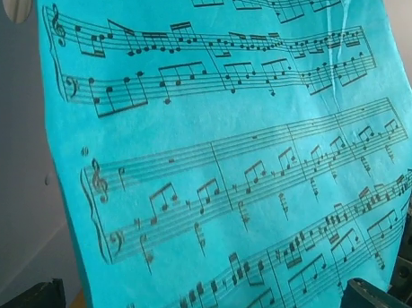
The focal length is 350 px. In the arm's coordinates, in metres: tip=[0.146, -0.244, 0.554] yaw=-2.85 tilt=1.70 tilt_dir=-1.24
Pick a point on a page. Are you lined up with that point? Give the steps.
Page: pixel (226, 163)
Where the gripper would land if lowered straight down: (197, 306)
Offset right in the image ≈ -0.001 m
Offset up in the image ≈ 0.028 m
Image right, in the arm's axes = (cos(yaw), sin(yaw)) = (cos(-2.85), sin(-2.85)) = (-0.958, -0.287)
Image up, in the arm's axes = (-sin(yaw), cos(yaw)) = (0.287, -0.958)
Move = offset right × image right + offset up × image up = -0.001 × (-0.958, -0.287) + 0.028 × (0.287, -0.958) = (0.009, -0.027) m
Target = tip + move = (0.146, -0.244) + (0.009, -0.027) = (0.155, -0.271) m
Distance to move = √(0.009² + (-0.027)²) = 0.028 m
Lined up (within 0.02 m)? 0.028 ≥ 0.02, so no
